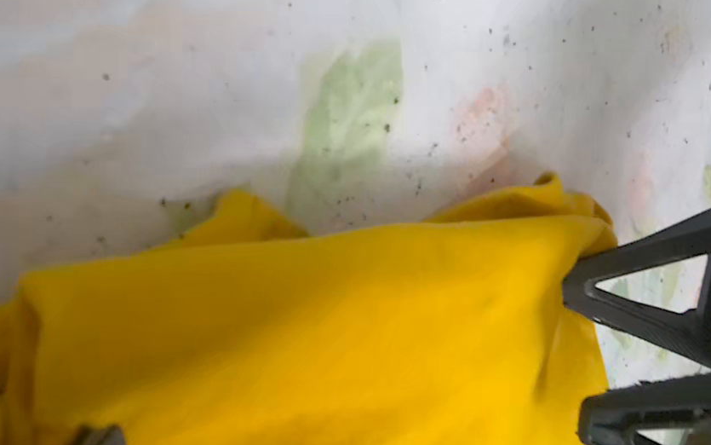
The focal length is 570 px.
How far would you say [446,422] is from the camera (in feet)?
0.497

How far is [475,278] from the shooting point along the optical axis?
14.7 centimetres

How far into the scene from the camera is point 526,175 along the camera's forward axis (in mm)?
209

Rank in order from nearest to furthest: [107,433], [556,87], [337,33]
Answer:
[107,433]
[337,33]
[556,87]

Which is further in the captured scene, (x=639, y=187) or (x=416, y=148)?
(x=639, y=187)

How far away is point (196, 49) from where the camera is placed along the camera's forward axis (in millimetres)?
112

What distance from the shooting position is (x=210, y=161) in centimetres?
11.9

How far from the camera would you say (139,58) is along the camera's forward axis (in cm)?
10.5

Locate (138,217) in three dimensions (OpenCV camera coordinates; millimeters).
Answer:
(-40, -2, 112)

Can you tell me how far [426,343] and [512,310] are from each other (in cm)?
4.0

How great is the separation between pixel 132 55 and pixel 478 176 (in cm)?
11.6

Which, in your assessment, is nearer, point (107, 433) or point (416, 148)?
point (107, 433)

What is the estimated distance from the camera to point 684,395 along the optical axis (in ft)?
0.525

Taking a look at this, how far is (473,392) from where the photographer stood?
0.515ft

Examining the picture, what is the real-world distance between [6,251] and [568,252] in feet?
0.537

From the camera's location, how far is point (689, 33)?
0.325 m

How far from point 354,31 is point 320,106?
0.067 ft

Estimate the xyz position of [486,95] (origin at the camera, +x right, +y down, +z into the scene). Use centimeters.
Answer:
(4.4, -4.0, 18.3)

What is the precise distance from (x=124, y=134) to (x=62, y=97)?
0.012m

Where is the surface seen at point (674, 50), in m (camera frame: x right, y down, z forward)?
(0.187, -0.094, 0.309)

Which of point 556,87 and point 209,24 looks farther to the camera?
point 556,87

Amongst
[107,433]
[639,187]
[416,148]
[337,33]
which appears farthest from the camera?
[639,187]
